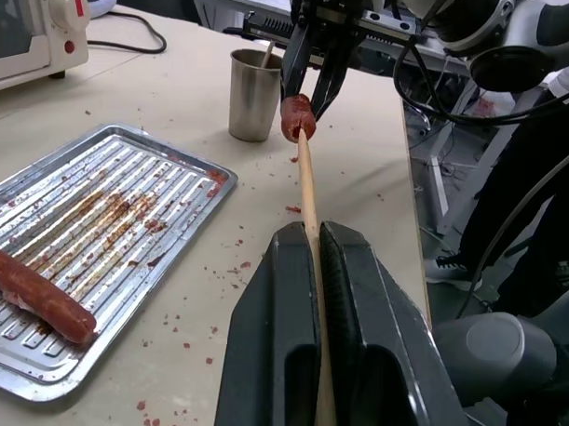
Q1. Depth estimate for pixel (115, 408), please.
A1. The camera depth at pixel (115, 408) is 18.0cm.

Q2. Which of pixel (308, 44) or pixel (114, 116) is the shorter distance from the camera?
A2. In the comparison between pixel (308, 44) and pixel (114, 116), the closer to the camera is pixel (308, 44).

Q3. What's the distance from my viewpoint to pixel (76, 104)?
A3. The camera sees pixel (76, 104) at a depth of 39.0cm.

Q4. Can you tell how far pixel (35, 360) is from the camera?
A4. Looking through the camera, pixel (35, 360) is about 18.5cm away.

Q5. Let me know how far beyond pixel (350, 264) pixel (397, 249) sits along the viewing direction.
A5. With pixel (350, 264) set to zero depth, pixel (397, 249) sits at 24.6cm.

